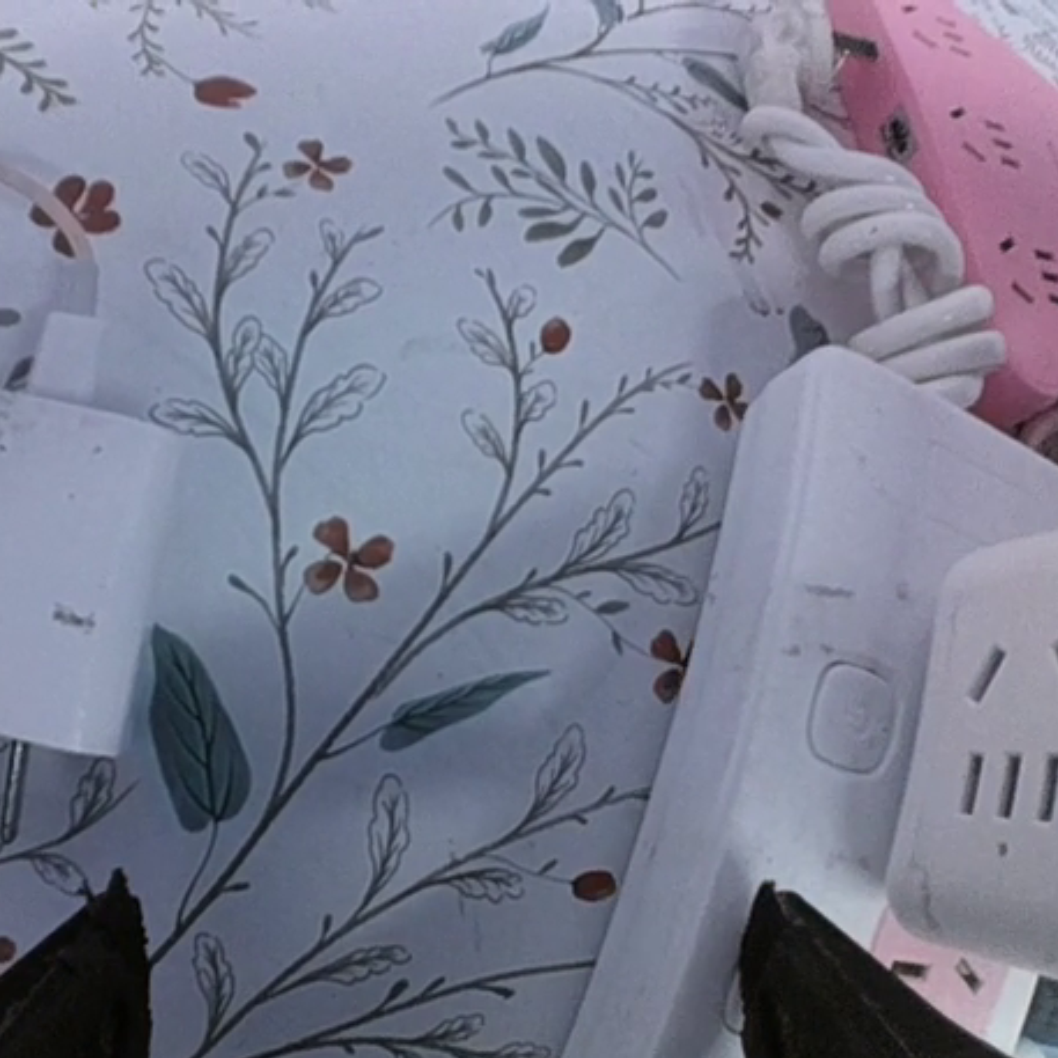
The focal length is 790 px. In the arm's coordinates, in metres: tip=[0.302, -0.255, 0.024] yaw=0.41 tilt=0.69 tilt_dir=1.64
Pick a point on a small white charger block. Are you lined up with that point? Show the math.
Small white charger block: pixel (10, 545)
Spot straight below the gripper: (405, 903)
Gap right in the image ≈ -0.055 m
Gap up in the image ≈ 0.049 m
Image right, in the arm's axes = (cos(yaw), sin(yaw)) = (cos(0.41), sin(0.41)) = (0.917, 0.399)
Image up, in the arm's axes = (-sin(yaw), cos(yaw)) = (-0.399, 0.917)
Move = gap right * image right + gap up * image up = -0.055 * (0.917, 0.399) + 0.049 * (-0.399, 0.917) = (-0.070, 0.023) m
New position = tip + move = (0.302, -0.255) + (-0.070, 0.023) = (0.232, -0.232) m
Length of the move = sqrt((-0.070)^2 + 0.023^2) = 0.074 m
Lined up (within 0.02 m)? 0.074 >= 0.02, so no
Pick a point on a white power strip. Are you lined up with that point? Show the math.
White power strip: pixel (869, 485)
Spot straight below the gripper: (405, 903)
Gap right in the image ≈ 0.068 m
Gap up in the image ≈ 0.064 m
Image right, in the arm's axes = (cos(yaw), sin(yaw)) = (cos(0.41), sin(0.41)) = (0.917, 0.399)
Image up, in the arm's axes = (-sin(yaw), cos(yaw)) = (-0.399, 0.917)
Move = gap right * image right + gap up * image up = 0.068 * (0.917, 0.399) + 0.064 * (-0.399, 0.917) = (0.037, 0.086) m
New position = tip + move = (0.302, -0.255) + (0.037, 0.086) = (0.339, -0.169) m
Length of the move = sqrt(0.037^2 + 0.086^2) = 0.094 m
Lined up (within 0.02 m)? 0.094 >= 0.02, so no
